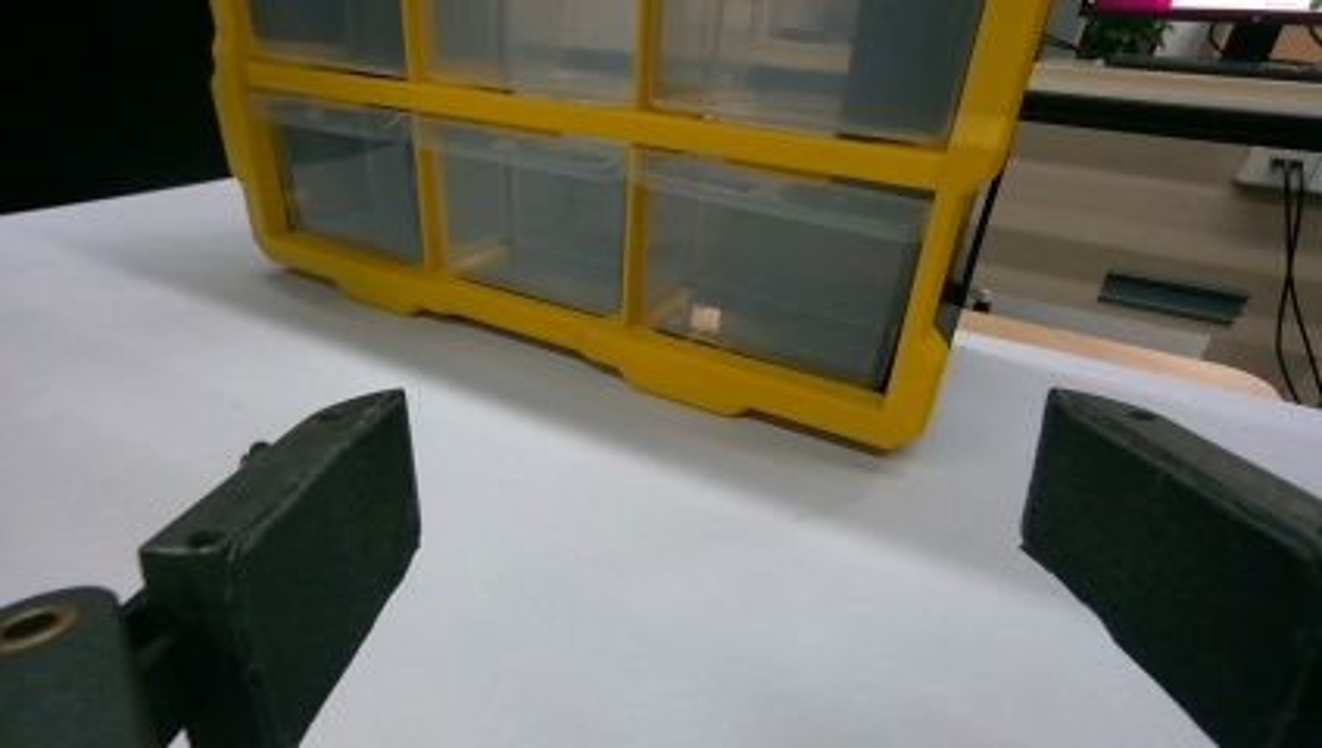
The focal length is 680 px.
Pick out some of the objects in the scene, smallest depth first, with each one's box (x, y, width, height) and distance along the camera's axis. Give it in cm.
1. yellow drawer organizer: [212, 0, 836, 449], 27.4 cm
2. white power outlet: [1235, 146, 87, 47], 105.9 cm
3. green plant: [1079, 19, 93, 37], 148.9 cm

